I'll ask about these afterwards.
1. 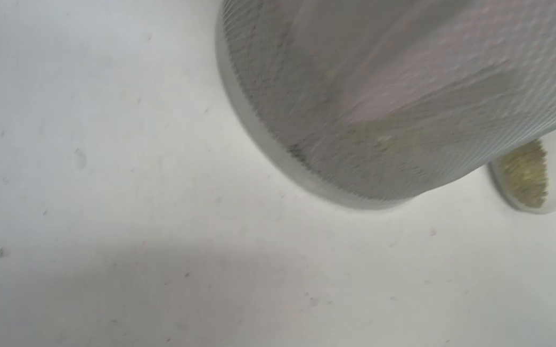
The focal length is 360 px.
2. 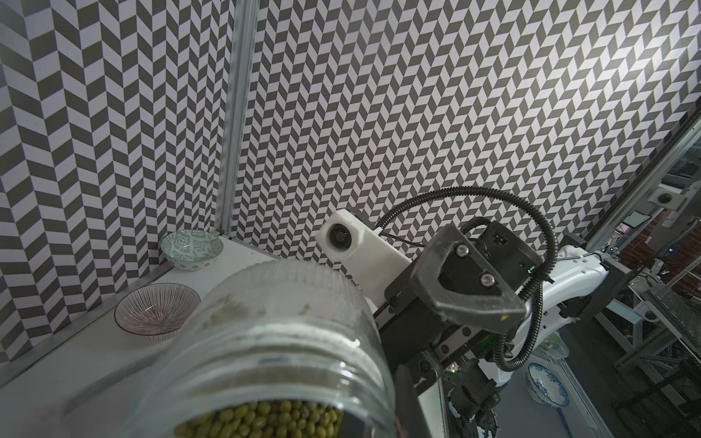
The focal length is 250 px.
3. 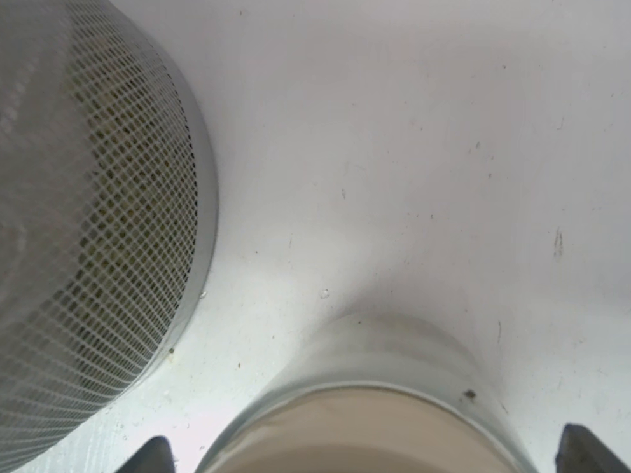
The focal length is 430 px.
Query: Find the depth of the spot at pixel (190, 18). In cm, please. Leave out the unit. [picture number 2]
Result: 42
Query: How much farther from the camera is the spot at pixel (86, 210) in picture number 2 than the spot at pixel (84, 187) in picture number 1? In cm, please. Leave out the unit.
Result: 20
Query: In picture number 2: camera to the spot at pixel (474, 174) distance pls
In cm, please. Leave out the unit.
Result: 64
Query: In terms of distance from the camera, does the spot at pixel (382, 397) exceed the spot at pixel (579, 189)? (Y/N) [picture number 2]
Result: N
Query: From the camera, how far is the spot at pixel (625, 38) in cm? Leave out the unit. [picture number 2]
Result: 50
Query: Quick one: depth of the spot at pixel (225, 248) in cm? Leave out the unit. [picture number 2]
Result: 70
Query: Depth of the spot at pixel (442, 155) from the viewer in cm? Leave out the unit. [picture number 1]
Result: 17
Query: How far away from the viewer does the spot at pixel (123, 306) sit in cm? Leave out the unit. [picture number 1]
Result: 16
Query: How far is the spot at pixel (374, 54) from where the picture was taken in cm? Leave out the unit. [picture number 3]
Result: 18
